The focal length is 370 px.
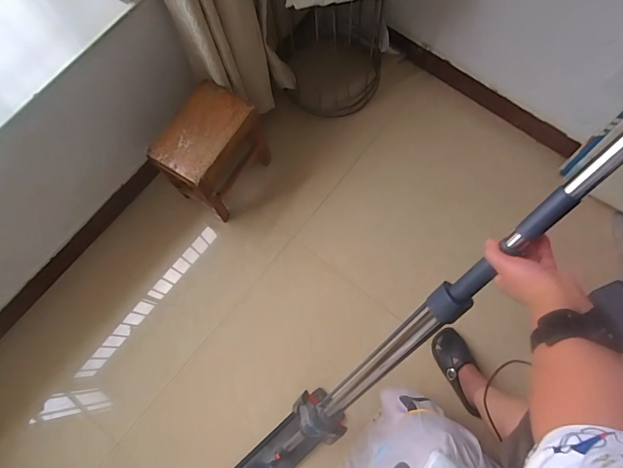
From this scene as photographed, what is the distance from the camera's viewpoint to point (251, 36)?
988 mm

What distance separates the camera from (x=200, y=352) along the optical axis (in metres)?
1.143

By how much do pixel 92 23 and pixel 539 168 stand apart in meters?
1.664

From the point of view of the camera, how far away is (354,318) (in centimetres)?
113.8

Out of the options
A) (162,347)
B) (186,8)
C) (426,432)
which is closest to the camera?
(426,432)

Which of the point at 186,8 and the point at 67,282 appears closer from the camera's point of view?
the point at 186,8

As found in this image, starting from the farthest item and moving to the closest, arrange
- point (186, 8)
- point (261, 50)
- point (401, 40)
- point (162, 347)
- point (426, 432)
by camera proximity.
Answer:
1. point (401, 40)
2. point (162, 347)
3. point (261, 50)
4. point (186, 8)
5. point (426, 432)

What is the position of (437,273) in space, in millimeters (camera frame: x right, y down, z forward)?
(395, 128, 1162)

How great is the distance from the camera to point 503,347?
109.9 centimetres

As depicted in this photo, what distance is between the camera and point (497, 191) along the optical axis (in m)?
1.271

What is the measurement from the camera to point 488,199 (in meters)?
1.271

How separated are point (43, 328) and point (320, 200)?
1.072 metres

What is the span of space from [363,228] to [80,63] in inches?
34.23

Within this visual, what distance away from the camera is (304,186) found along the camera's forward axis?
4.233 ft

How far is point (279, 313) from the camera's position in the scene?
1.162 meters

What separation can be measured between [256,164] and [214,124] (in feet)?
0.895

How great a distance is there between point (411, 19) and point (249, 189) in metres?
0.733

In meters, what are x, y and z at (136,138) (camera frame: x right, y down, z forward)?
(-0.517, -0.278, 1.117)

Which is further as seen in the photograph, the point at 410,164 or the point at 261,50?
the point at 410,164

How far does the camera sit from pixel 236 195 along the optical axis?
49.34 inches

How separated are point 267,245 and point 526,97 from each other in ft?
2.923

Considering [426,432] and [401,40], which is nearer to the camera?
[426,432]

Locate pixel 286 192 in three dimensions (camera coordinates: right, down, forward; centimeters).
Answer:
(-8.5, -13.5, 128.2)
